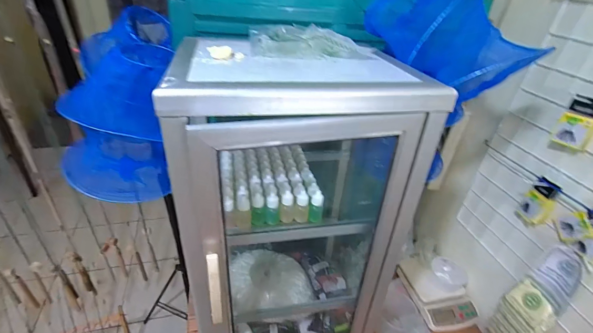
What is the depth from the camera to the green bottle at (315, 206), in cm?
49.6
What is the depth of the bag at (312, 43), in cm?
53.2
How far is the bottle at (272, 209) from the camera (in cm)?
49.2
